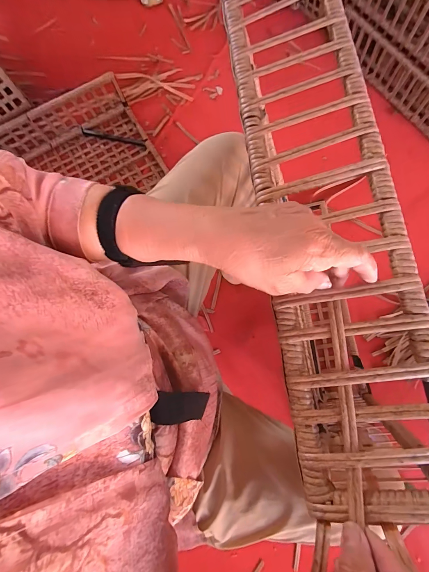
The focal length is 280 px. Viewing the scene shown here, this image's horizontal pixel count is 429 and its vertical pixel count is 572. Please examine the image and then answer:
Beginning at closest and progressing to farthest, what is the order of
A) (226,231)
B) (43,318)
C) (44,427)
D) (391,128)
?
(44,427)
(43,318)
(226,231)
(391,128)

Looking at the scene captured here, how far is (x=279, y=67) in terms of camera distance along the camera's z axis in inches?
13.50

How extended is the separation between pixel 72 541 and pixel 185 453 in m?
0.17

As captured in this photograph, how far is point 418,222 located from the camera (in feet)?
3.08

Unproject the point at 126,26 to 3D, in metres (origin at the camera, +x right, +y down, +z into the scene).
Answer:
(-0.335, -1.026, 1.240)

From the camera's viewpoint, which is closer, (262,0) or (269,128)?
(269,128)

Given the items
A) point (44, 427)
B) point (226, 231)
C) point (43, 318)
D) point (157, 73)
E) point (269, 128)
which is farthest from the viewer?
point (157, 73)

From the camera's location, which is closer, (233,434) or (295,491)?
(295,491)

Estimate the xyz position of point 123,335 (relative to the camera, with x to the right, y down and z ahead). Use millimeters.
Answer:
(-76, 46, 245)

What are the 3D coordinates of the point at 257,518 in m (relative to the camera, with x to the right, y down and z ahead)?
(0.058, 0.304, 0.328)

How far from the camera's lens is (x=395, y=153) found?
3.369 feet

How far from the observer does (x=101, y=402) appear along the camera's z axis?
7.26 inches

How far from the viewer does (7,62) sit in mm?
1242

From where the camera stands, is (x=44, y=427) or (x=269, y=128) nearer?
(x=44, y=427)

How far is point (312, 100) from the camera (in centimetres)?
31.5

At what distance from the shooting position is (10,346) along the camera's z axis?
0.547 feet

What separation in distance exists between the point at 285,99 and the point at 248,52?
92 mm

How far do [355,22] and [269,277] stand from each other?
134.3 centimetres

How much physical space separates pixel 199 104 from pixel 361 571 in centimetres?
137.0

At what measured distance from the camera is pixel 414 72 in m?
0.94

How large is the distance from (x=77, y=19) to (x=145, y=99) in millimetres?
506

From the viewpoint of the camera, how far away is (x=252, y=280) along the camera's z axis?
22.8 centimetres

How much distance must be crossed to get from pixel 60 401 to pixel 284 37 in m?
0.45
